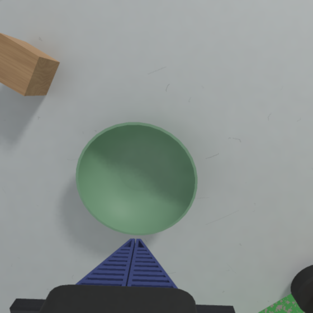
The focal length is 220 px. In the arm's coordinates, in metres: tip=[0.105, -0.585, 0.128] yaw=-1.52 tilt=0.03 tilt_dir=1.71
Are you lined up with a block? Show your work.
Block: pixel (25, 67)
Where the gripper would land: (149, 172)
Gap right in the picture ≈ -0.130 m
Gap up in the picture ≈ 0.129 m
Picture right, in the arm's axes = (cos(yaw), sin(yaw)) = (cos(-1.52), sin(-1.52)) = (0.051, -0.999)
Picture up, in the arm's axes = (-sin(yaw), cos(yaw)) = (0.999, 0.051)
Move = gap right × picture right + gap up × picture up = -0.130 × (0.051, -0.999) + 0.129 × (0.999, 0.051) = (0.122, 0.136) m
Goal = tip + move = (0.105, -0.585) + (0.122, 0.136) = (0.227, -0.449) m
Distance to move = √(0.122² + 0.136²) = 0.183 m
Lined up (within 0.02 m)? 0.183 ≥ 0.02, so no
